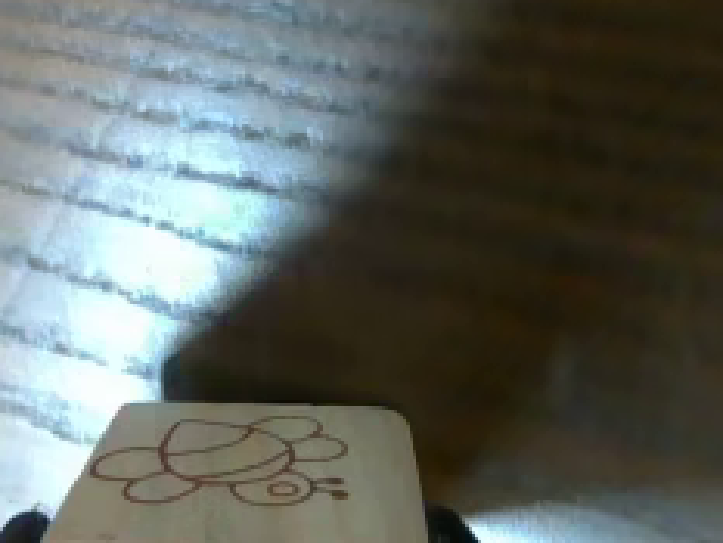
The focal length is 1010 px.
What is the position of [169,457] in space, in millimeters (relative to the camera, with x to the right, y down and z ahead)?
(-17, 17, 89)

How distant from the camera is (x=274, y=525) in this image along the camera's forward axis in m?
0.078

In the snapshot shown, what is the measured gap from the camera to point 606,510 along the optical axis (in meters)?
0.103

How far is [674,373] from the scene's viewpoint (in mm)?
97

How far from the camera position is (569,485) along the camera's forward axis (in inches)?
4.05

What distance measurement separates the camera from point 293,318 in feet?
0.336

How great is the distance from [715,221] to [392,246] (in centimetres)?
2.8

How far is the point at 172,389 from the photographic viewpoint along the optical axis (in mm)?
107

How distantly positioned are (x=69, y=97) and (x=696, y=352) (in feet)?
0.211

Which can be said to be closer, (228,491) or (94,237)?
(228,491)

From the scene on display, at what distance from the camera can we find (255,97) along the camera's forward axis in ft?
0.313

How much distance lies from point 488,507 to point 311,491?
0.028m

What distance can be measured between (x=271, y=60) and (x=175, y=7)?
0.011 m

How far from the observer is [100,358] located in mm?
108

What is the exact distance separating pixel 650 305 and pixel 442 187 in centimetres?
2.1

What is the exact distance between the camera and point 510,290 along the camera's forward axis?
98mm

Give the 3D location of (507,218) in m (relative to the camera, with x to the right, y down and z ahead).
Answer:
(0.013, -0.005, 0.095)

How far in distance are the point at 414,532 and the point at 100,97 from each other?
5.2cm

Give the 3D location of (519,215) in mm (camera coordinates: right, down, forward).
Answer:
(14, -5, 95)

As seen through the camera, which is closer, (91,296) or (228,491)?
(228,491)
